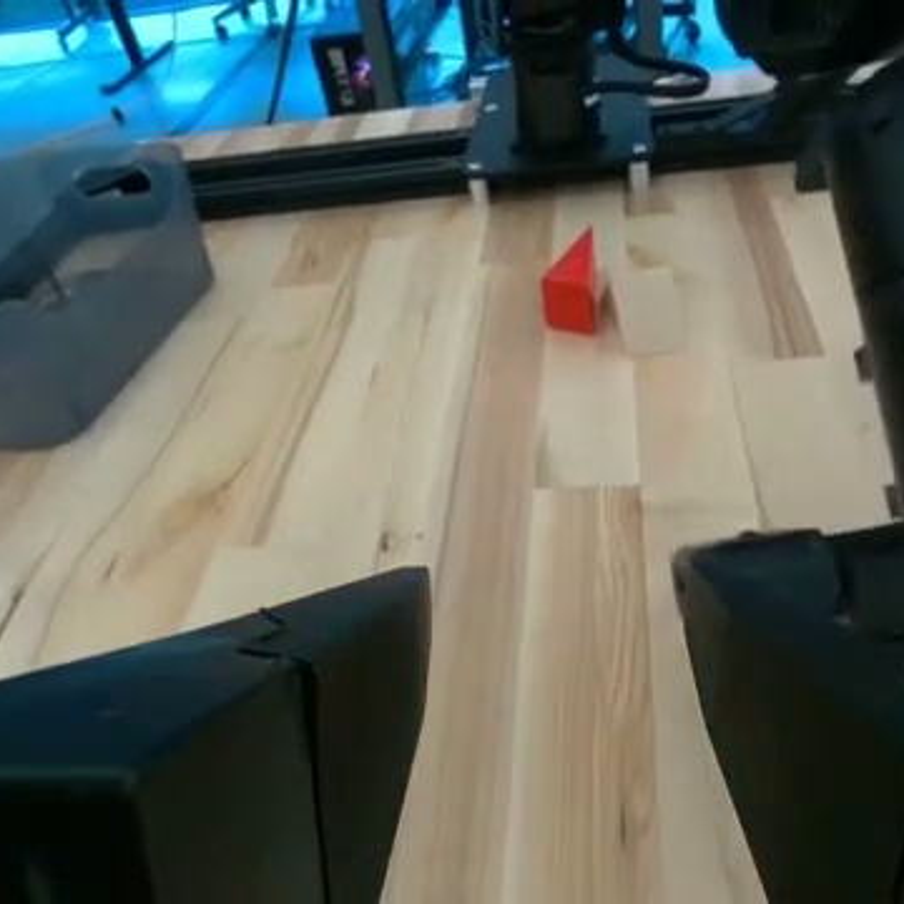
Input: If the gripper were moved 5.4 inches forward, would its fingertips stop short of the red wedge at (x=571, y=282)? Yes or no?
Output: Yes
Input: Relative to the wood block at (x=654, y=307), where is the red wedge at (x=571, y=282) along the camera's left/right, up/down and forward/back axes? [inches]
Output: Left 1.8 inches / up 0.4 inches / back 0.6 inches
